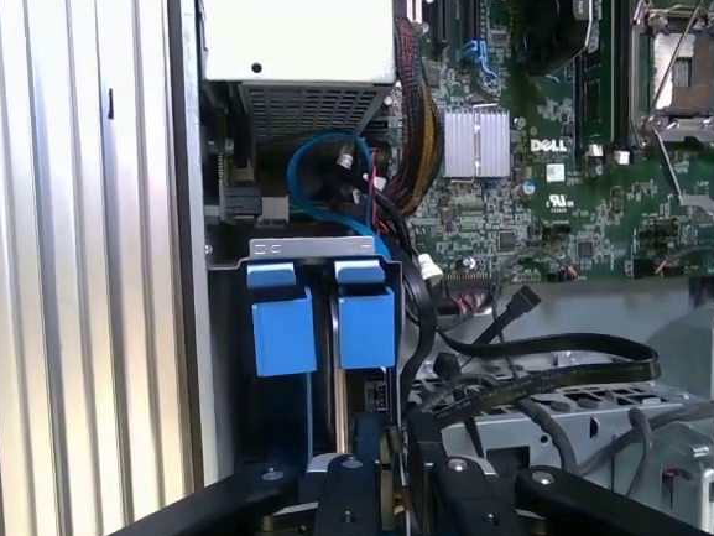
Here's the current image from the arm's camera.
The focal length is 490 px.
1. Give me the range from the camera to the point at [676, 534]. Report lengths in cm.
about 8.3 cm
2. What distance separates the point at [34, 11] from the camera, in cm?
about 29.6 cm
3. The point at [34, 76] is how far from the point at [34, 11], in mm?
about 38 mm
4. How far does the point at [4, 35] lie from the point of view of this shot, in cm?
about 29.3 cm
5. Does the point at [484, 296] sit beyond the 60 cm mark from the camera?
no
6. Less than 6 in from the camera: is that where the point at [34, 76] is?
no
